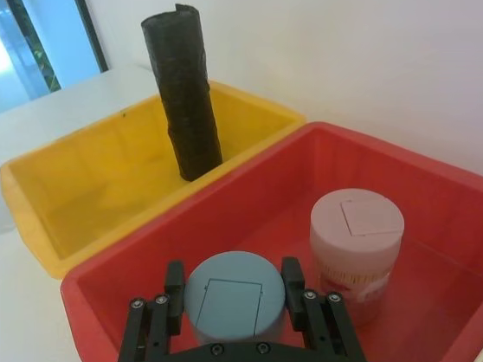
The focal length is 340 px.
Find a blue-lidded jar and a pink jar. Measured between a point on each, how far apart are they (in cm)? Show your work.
Blue-lidded jar: pixel (223, 298), depth ≈ 16.4 cm
Pink jar: pixel (357, 246), depth ≈ 17.6 cm
Gap in the image plane ≈ 7.3 cm
Depth gap = 17.6 − 16.4 = 1.2 cm
Distance = √(gap in the image plane² + depth gap²) = √(7.3² + 1.2²) = 7.4 cm
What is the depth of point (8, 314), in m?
0.28
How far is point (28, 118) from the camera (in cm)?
54.2
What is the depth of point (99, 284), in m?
0.21
